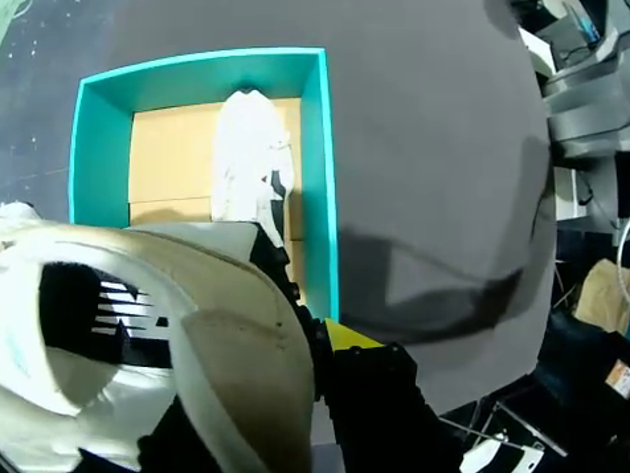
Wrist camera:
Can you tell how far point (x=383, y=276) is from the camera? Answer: 44.0cm
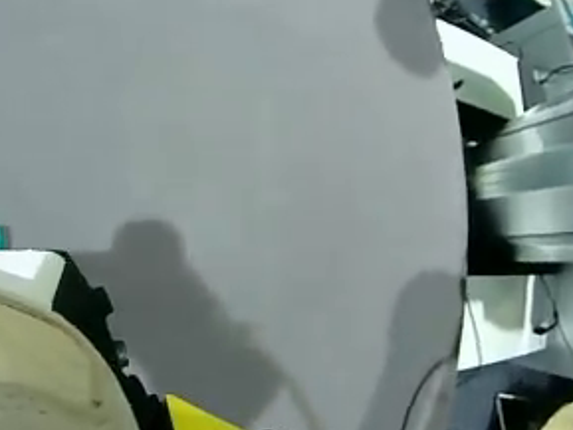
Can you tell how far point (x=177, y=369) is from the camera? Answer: 41.2cm
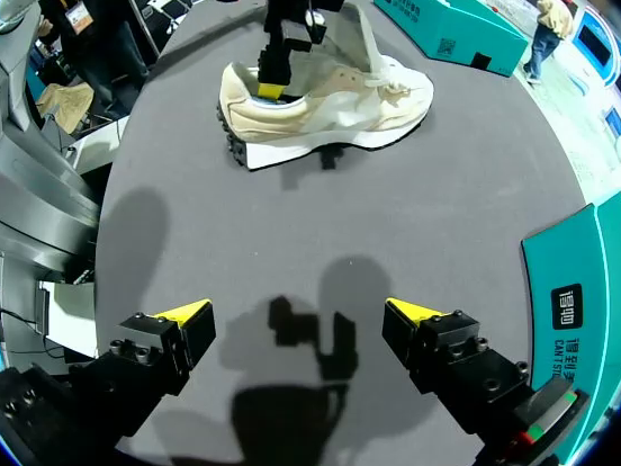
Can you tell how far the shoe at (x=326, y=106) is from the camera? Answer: 21.2cm
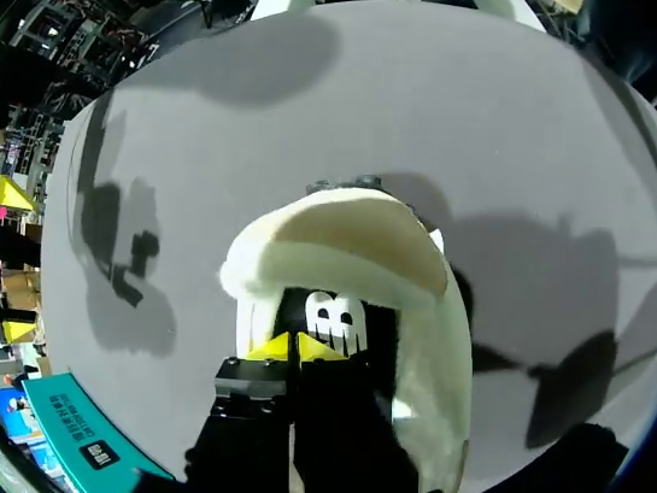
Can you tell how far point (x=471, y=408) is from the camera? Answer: 13.5cm
